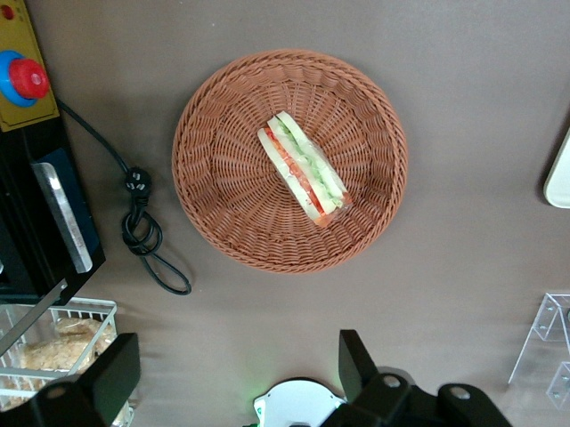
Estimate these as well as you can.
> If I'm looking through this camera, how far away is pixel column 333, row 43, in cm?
41.2 cm.
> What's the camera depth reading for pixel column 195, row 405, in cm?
73.3 cm.
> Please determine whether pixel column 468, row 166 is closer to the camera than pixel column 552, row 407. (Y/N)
Y.
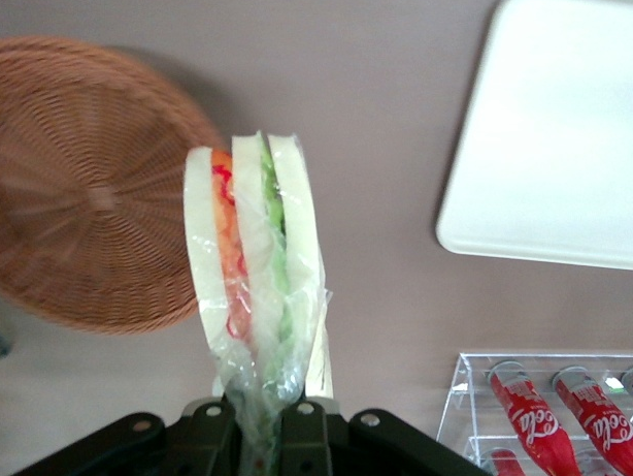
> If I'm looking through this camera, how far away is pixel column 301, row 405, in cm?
12.1 cm.
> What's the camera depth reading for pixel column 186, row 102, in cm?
33.6 cm.
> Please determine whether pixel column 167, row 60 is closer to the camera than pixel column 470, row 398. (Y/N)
Y.
